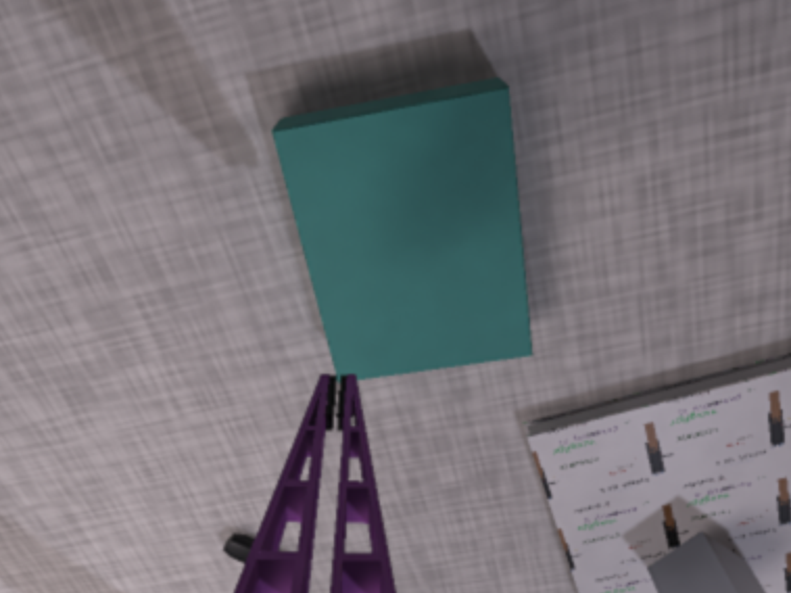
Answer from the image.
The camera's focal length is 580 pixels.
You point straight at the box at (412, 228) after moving 3 cm right and 3 cm up.
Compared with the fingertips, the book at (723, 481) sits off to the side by 18 cm right.
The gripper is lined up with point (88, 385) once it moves 13 cm left and 6 cm down.
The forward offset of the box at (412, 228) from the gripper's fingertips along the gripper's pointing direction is 5 cm.
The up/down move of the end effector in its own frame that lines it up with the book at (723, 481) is 10 cm down.
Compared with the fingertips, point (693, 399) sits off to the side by 16 cm right.
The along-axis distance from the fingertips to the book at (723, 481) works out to 6 cm.
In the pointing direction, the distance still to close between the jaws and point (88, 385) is 7 cm.
